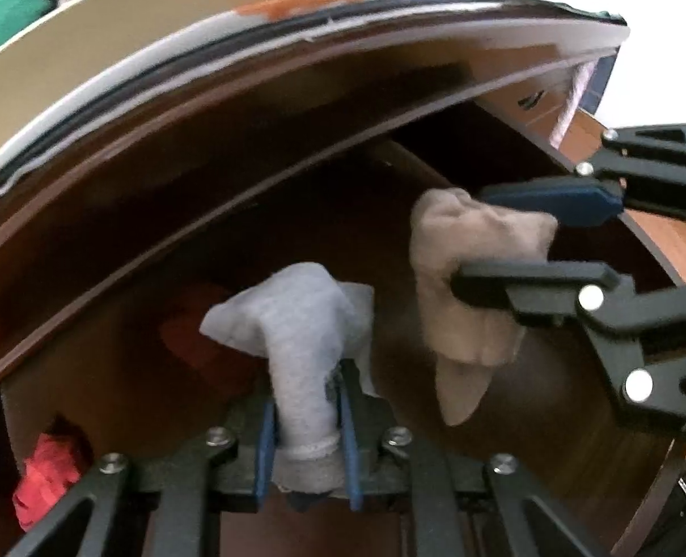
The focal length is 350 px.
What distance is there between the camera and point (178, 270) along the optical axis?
224mm

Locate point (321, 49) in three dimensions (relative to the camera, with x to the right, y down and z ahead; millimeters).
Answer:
(-5, -66, 85)

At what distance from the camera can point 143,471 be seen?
0.060m

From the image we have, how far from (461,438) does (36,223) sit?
0.706ft

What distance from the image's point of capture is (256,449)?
0.228 ft

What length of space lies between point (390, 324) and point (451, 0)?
182mm

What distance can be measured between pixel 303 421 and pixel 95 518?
6.0 cm

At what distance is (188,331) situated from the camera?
195mm

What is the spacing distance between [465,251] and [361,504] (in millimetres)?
91

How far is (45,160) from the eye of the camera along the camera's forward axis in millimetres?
57

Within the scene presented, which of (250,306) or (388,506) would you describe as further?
(250,306)

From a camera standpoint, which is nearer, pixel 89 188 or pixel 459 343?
pixel 89 188

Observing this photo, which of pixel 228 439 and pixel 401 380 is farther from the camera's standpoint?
pixel 401 380

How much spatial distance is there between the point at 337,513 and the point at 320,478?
0.345 ft

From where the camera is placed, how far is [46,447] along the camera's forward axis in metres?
0.136

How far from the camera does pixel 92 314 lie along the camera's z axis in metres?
0.202

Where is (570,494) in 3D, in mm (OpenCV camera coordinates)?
(149, 134, 153)

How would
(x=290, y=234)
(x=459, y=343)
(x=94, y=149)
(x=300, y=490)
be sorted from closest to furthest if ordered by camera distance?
1. (x=94, y=149)
2. (x=300, y=490)
3. (x=459, y=343)
4. (x=290, y=234)

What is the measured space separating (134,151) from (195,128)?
17mm

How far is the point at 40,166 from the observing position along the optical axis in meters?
0.057

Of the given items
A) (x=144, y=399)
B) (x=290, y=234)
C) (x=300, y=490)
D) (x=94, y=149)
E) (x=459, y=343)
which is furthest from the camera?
(x=290, y=234)

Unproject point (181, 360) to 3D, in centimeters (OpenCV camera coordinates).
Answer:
(-9.8, 5.0, 19.1)

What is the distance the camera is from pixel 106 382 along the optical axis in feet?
0.594
